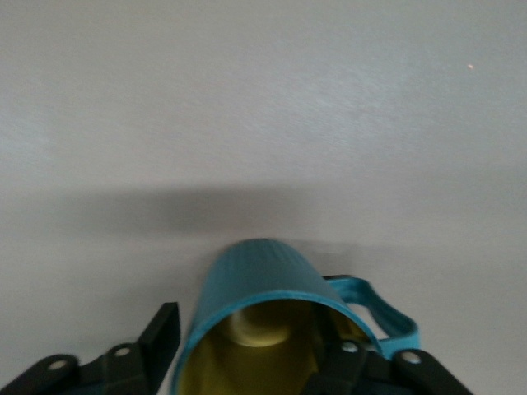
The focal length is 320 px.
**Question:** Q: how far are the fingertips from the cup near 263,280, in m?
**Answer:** The cup near 263,280 is 0.037 m away.

